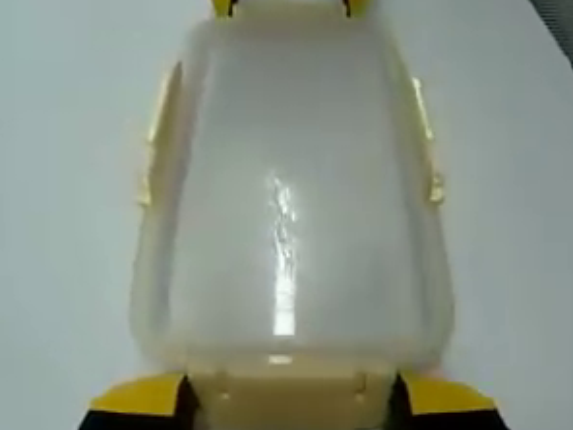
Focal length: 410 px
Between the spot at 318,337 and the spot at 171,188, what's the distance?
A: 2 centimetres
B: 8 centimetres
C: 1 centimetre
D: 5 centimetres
B
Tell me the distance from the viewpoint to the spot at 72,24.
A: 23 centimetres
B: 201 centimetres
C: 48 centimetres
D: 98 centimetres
A
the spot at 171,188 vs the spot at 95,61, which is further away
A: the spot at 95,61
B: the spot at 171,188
A
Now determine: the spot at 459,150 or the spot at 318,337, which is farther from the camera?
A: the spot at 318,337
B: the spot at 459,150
B
